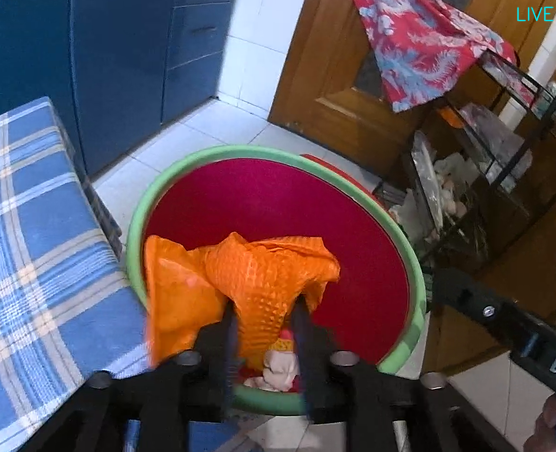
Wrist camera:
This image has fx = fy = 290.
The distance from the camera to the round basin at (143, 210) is 0.20 meters.
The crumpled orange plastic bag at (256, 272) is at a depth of 0.11 meters.
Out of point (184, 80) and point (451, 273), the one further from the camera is point (184, 80).
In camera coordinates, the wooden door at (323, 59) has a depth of 1.00 meters.
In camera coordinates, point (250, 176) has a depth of 0.30 meters.
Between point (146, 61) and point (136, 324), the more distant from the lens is point (146, 61).
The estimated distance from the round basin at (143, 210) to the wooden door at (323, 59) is 1.06 meters.
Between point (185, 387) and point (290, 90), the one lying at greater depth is point (290, 90).
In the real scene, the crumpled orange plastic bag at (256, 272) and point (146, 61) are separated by 0.93 meters, point to point.
